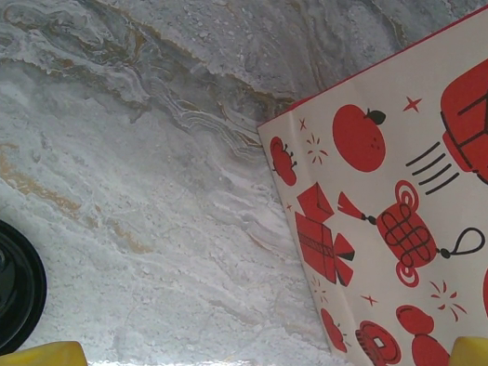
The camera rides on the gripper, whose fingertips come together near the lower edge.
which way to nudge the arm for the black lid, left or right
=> left
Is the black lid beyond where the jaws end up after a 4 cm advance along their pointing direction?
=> yes
